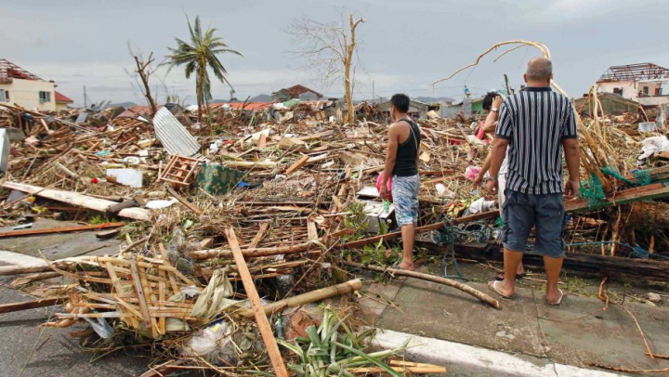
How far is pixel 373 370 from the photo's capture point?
8.57ft

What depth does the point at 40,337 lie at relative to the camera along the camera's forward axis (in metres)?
3.39

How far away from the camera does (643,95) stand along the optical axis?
32.6 metres

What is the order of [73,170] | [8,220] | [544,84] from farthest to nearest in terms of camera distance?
[73,170] > [8,220] > [544,84]

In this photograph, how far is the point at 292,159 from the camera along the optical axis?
945 centimetres

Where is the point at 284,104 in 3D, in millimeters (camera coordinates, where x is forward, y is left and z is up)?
(31625, 3983, 6738)

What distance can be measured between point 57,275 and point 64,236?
3022 mm

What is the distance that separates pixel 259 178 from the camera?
820 centimetres

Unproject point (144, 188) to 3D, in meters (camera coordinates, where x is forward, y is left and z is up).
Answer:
(8.88, 4.28, -0.01)

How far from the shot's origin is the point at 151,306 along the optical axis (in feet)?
9.71

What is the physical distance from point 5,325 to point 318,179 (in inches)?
175

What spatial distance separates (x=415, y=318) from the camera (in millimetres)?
3371

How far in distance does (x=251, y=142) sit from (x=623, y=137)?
9229mm

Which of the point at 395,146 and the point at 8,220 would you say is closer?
the point at 395,146

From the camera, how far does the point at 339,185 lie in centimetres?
636

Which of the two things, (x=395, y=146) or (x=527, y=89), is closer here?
(x=527, y=89)

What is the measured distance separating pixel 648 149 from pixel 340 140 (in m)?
7.05

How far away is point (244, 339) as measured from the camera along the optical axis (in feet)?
9.42

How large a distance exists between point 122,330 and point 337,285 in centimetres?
178

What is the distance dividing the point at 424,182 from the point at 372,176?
39.9 inches

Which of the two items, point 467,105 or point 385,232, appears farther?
point 467,105

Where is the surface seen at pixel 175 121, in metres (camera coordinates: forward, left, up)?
(11.45, 4.62, 1.95)

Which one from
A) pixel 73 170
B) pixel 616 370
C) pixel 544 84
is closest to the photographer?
pixel 616 370
